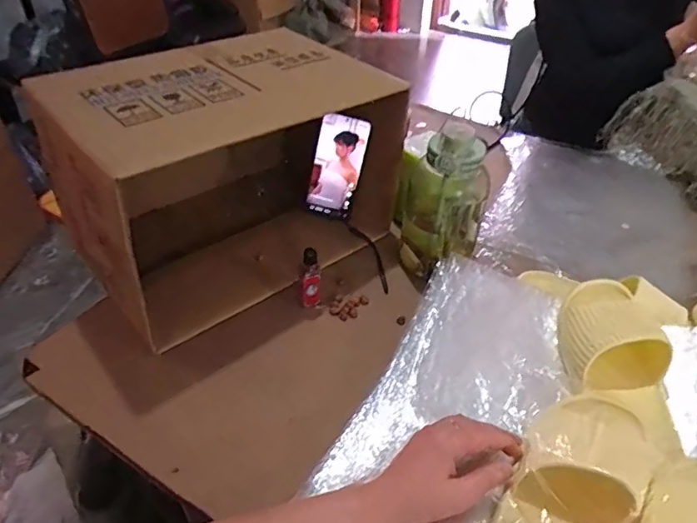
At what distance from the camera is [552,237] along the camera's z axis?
0.827m

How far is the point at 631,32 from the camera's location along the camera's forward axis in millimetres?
1124

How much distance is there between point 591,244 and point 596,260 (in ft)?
0.122

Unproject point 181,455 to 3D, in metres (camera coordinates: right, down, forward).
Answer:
(-0.172, 0.201, 0.536)

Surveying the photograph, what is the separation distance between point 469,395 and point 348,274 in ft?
0.874

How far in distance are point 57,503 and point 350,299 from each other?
856 mm

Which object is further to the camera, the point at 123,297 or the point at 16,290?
the point at 16,290

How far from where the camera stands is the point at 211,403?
58.5 centimetres

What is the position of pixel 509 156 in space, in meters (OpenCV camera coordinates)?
(0.319, -0.207, 1.028)

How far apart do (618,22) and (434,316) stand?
914mm

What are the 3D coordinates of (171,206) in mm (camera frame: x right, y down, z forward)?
(-294, -90, 858)

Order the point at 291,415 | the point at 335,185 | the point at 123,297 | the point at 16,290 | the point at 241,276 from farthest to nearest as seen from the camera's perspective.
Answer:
1. the point at 16,290
2. the point at 335,185
3. the point at 241,276
4. the point at 123,297
5. the point at 291,415

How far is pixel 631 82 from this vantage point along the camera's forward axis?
115.5cm

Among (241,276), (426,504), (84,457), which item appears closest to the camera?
(426,504)

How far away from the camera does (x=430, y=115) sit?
1.207 meters

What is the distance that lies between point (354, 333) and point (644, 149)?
76.3 cm

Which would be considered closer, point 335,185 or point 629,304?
point 629,304

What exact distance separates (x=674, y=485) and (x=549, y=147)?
0.794 meters

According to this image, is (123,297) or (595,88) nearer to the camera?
(123,297)

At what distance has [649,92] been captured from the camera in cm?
100.7

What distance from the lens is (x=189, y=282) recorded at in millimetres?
685

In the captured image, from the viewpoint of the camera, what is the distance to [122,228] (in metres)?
0.557

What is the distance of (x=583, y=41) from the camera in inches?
46.47
